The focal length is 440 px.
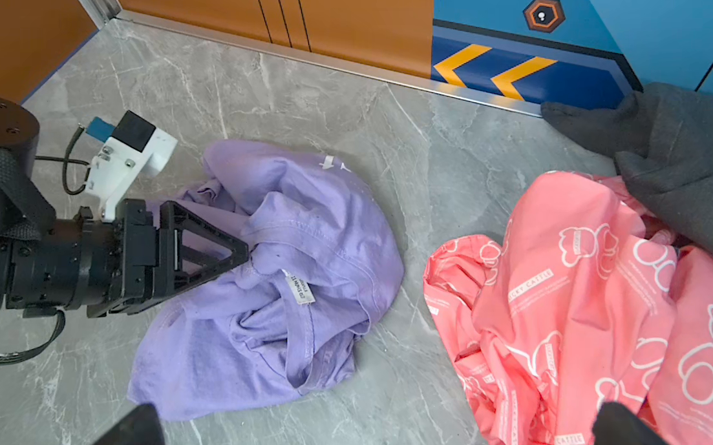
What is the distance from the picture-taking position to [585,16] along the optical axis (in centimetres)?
46.2

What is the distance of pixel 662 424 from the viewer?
25.6cm

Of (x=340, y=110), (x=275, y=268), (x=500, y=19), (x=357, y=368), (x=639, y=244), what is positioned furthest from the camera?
(x=340, y=110)

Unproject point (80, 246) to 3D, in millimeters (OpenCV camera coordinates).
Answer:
(-182, 13, 300)

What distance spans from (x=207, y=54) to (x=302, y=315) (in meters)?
0.467

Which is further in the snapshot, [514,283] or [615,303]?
[514,283]

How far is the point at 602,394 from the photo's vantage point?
0.267 metres

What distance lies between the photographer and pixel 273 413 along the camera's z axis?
1.396ft

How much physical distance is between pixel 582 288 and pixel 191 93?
1.867 feet

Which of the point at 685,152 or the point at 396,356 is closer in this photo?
the point at 685,152

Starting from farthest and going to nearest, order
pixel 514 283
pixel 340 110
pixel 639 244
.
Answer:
pixel 340 110, pixel 514 283, pixel 639 244

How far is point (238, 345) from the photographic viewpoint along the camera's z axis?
0.433 metres

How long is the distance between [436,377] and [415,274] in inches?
3.90

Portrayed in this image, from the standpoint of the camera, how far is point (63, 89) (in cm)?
67.2

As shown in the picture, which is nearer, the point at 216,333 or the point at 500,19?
the point at 216,333

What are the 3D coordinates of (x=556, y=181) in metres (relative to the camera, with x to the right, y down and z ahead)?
(0.159, -0.031, 0.338)

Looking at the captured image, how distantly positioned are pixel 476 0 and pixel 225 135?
36.4cm

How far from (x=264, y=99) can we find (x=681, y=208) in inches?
19.87

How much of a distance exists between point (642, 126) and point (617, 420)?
0.432 meters

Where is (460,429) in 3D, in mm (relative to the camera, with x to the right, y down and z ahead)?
(92, 169, 398)

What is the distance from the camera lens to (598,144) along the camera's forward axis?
0.503m

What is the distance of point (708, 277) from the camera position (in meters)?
0.298

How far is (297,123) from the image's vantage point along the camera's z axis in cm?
58.7
